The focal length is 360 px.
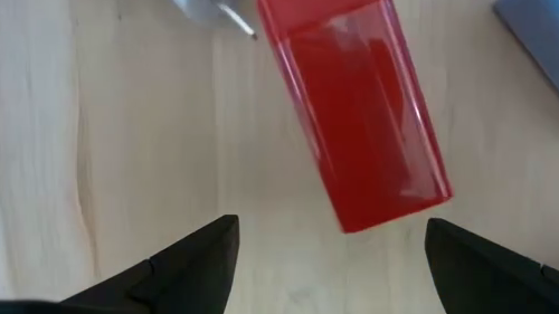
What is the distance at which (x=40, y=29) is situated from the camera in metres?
0.13

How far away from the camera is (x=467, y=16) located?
11.0 centimetres

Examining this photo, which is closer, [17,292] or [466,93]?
[466,93]

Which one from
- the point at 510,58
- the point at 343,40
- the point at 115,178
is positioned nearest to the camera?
the point at 343,40

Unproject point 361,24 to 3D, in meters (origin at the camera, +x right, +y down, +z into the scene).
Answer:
(0.017, -0.027, 0.073)

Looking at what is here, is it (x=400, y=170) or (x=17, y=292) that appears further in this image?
(x=17, y=292)

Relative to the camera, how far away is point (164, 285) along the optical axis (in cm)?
6.5

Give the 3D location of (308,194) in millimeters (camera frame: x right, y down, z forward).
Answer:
(10, 13, 123)

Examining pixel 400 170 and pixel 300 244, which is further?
pixel 300 244

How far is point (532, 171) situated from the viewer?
4.47 inches

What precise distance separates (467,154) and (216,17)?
3.62 inches

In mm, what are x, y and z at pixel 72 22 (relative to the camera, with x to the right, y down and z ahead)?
(-69, -45, 125)

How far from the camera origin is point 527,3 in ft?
0.30

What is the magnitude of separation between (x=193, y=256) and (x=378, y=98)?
0.167 ft

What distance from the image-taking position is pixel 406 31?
0.370ft

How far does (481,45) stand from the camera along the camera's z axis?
0.363 feet

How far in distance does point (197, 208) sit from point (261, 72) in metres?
0.05

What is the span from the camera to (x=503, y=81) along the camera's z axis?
11.1 cm

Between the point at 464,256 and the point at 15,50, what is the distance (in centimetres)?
15.4

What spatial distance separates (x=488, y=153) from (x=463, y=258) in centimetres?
4.8

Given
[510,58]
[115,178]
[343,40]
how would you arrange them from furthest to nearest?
1. [115,178]
2. [510,58]
3. [343,40]

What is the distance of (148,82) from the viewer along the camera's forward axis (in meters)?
0.12

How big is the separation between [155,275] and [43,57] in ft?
0.33
